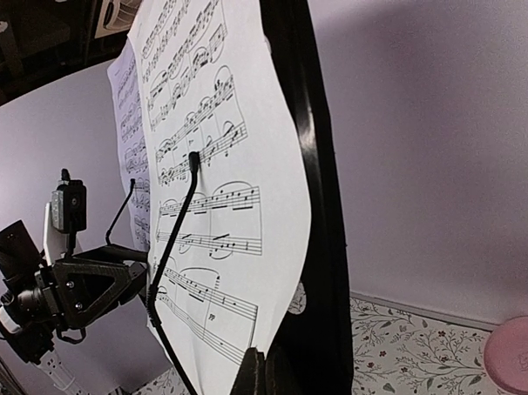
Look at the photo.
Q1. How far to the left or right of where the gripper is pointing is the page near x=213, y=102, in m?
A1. Should be 0.024 m left.

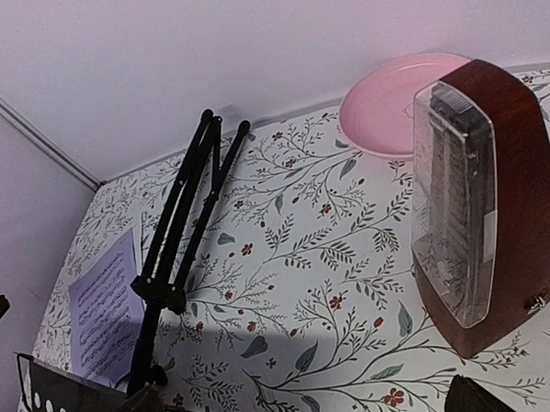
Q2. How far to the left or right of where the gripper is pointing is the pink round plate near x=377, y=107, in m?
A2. Should be 0.098 m right.

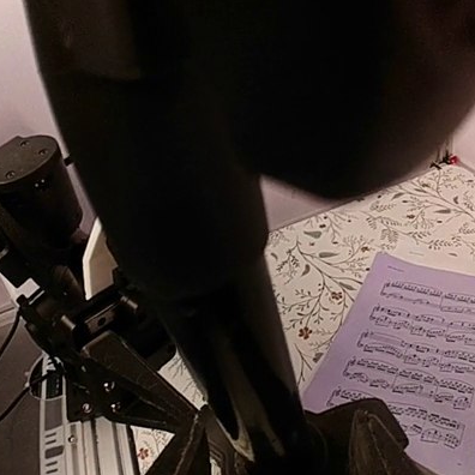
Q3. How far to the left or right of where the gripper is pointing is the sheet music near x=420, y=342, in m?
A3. Should be 0.181 m right.

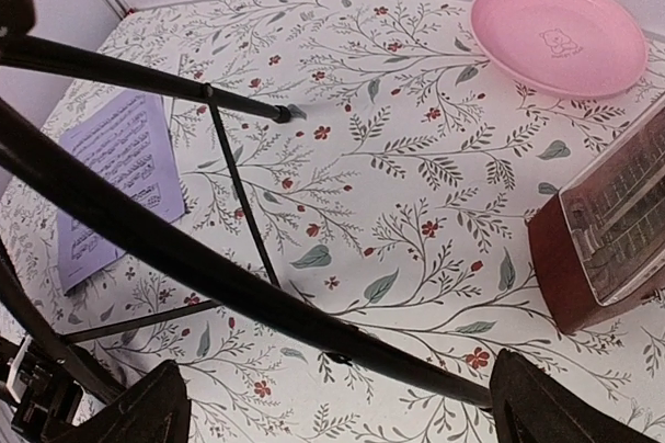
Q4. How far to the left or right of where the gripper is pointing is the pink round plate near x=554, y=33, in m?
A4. Should be 0.239 m right.

